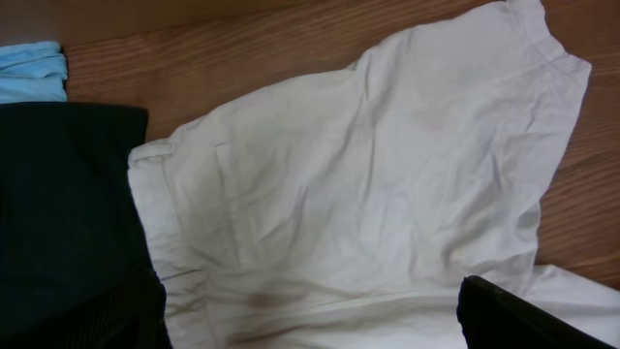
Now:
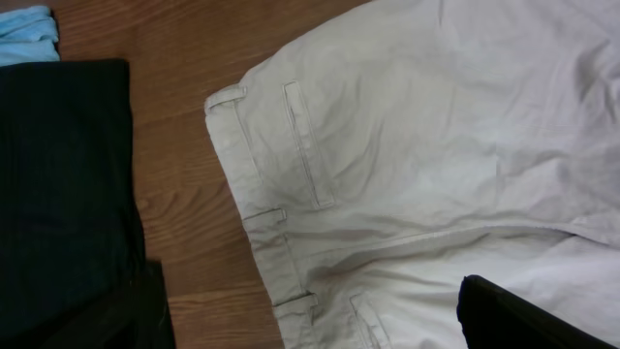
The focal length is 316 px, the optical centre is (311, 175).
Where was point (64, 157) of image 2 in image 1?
[68, 207]
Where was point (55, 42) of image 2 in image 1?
[64, 80]
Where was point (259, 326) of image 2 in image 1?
out of view
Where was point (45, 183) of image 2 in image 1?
[41, 237]
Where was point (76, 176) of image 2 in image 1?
[81, 229]
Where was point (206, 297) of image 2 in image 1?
out of view
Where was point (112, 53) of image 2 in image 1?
[130, 95]
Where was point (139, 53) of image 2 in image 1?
[160, 97]
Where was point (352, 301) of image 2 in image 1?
out of view
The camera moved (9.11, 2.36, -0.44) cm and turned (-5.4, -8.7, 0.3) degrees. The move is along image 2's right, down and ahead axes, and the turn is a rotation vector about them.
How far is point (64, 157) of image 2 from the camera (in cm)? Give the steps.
Same point in image 1: (68, 207)
Lens distortion: small
With the camera's turn undone = (68, 207) rotated by (5.4, 8.7, -0.3) degrees = (138, 176)
Parallax in x = 138 - 64 = 74 px
Pixels from centre = 138 - 311 = -173 px
Depth = (focal length * move right - pixels from centre * move ahead) / parallax = (316 * 9.11 - (-173) * (-0.44)) / 74 = (2878.76 - 76.12) / 74 = 2802.64 / 74 = 37.9 cm
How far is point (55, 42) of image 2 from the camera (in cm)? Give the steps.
Same point in image 1: (64, 80)
Lens distortion: small
With the camera's turn undone = (64, 80) rotated by (5.4, 8.7, -0.3) degrees = (127, 59)
Parallax in x = 127 - 55 = 72 px
Pixels from centre = 127 - 311 = -184 px
Depth = (focal length * move right - pixels from centre * move ahead) / parallax = (316 * 9.11 - (-184) * (-0.44)) / 72 = (2878.76 - 80.96) / 72 = 2797.8 / 72 = 38.9 cm
